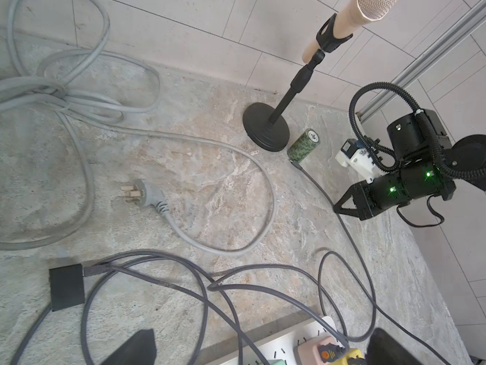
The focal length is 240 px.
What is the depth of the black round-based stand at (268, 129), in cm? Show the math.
Physical span: about 11.1 cm
Edge pixels: (247, 107), (284, 146)
Apparent span = sqrt((284 - 247)^2 + (146 - 107)^2) = 54 px
Distance from the camera = focal length * physical span / apparent span = 240 * 11.1 / 54 = 49.3 cm
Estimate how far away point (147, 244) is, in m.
0.316
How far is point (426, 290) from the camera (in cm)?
59.9
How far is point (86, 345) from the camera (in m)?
0.248
